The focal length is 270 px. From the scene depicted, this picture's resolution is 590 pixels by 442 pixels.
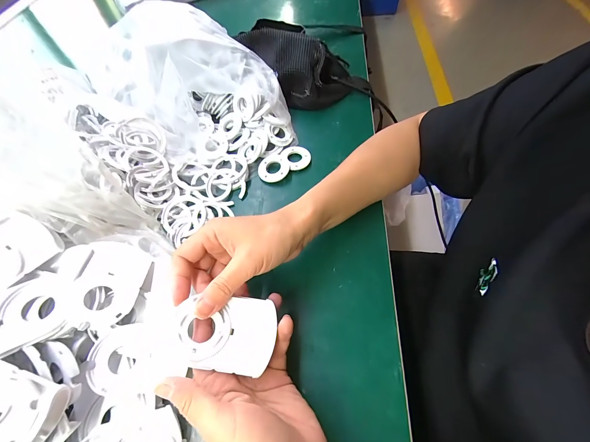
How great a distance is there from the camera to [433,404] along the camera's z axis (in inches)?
13.68

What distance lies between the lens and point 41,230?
26.3 centimetres

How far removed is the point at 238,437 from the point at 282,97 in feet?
1.310

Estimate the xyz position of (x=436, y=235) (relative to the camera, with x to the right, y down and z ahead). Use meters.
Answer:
(0.574, 0.060, 1.104)

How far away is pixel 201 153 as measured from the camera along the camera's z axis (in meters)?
0.402

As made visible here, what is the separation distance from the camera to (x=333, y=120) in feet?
1.469

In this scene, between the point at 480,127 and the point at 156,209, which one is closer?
the point at 480,127

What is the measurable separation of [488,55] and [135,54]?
1.589ft

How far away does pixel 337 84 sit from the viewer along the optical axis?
1.524 ft

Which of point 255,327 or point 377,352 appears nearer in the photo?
point 255,327

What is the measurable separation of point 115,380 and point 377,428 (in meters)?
0.231

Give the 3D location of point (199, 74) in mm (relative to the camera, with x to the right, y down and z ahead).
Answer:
(-139, -214, 397)

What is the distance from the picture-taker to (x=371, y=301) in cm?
28.9

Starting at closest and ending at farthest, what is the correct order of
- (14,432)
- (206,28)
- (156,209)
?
(14,432)
(156,209)
(206,28)

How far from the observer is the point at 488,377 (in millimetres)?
232

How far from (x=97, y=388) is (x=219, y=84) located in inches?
15.45

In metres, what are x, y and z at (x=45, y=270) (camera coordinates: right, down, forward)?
(-0.241, 0.048, 0.263)

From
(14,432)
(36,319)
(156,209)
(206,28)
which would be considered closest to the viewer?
(14,432)

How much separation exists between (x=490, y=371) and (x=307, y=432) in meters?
0.165

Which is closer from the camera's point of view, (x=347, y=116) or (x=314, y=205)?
(x=314, y=205)

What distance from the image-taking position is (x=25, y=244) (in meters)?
0.256

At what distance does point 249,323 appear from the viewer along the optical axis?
0.741ft

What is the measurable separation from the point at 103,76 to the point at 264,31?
27.4cm
